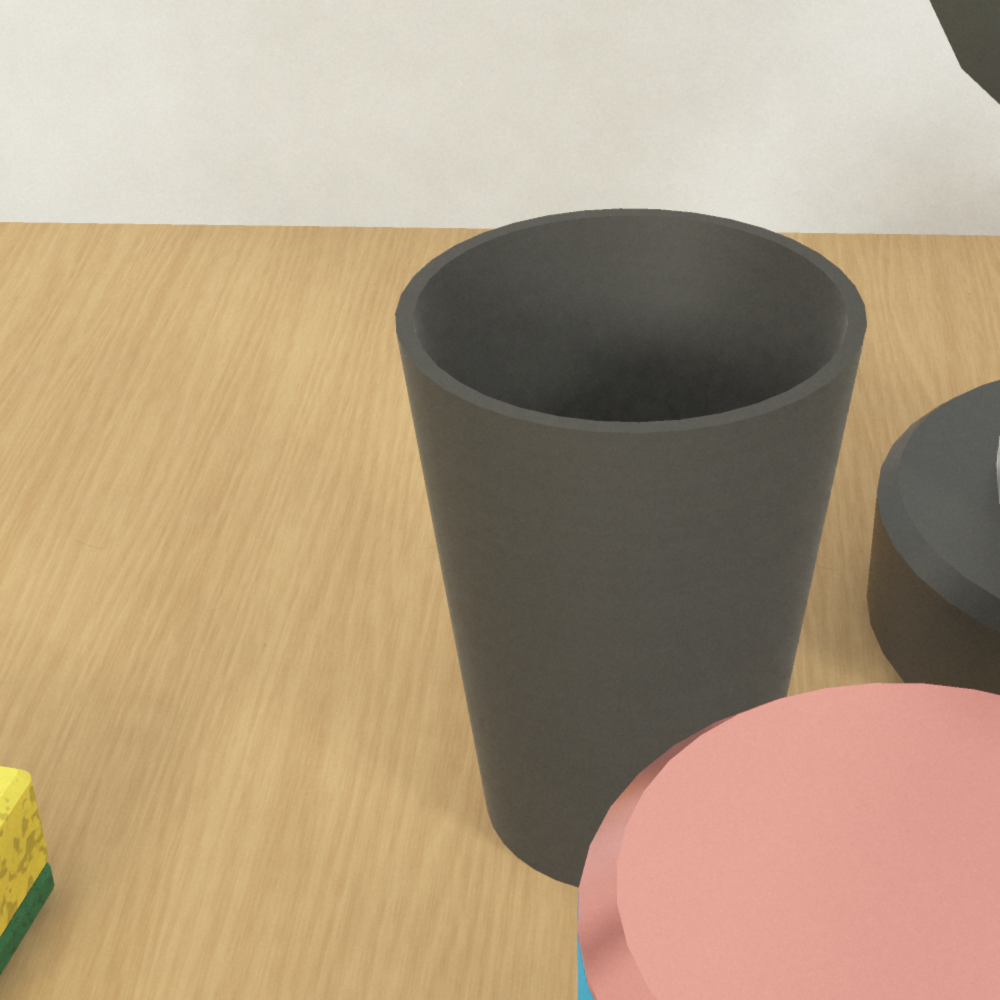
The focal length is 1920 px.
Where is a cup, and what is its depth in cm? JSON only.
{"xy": [622, 525], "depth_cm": 29.1}
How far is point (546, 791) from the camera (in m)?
0.336
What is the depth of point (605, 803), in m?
0.332
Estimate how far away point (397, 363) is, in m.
0.511
